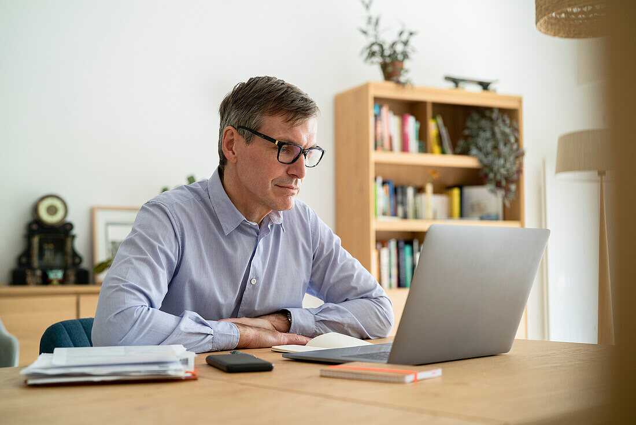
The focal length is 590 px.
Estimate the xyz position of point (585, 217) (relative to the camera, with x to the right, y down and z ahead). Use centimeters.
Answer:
(12, 0, 27)

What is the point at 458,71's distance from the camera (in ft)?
14.6

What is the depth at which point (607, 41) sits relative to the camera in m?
0.30

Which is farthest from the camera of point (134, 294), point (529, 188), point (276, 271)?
point (529, 188)

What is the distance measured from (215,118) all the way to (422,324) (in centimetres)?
301

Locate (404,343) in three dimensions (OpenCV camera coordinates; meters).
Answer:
(0.13, 0.20, 0.88)

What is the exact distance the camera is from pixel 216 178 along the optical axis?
5.70ft

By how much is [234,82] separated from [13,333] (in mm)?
1939

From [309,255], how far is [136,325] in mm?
679

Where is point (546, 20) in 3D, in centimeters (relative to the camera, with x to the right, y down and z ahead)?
(32, -27, 82)

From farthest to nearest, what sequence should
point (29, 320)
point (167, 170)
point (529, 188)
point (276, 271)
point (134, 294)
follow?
point (529, 188)
point (167, 170)
point (29, 320)
point (276, 271)
point (134, 294)

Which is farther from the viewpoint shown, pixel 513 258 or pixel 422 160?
pixel 422 160

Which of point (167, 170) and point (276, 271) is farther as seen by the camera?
point (167, 170)

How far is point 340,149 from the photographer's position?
3959 mm

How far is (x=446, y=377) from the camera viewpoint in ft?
2.73

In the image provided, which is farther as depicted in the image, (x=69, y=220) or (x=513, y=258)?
(x=69, y=220)

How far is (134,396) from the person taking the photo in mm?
727

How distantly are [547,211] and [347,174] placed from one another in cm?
166

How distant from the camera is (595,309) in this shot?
42 centimetres

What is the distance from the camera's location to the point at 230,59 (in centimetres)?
375

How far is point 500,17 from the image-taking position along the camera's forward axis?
15.4ft

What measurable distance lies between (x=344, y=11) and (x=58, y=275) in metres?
2.51

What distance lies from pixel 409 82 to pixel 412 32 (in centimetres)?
32
